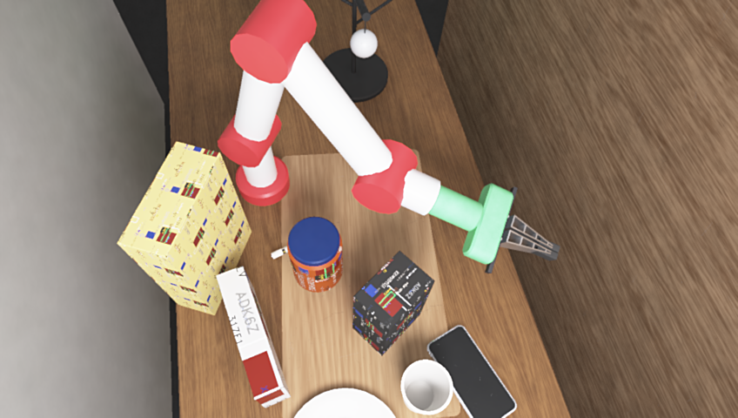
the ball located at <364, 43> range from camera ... 30.0 inches
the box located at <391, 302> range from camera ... 24.4 inches
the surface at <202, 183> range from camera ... 23.7 inches
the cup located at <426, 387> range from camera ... 28.2 inches
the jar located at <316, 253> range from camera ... 27.0 inches
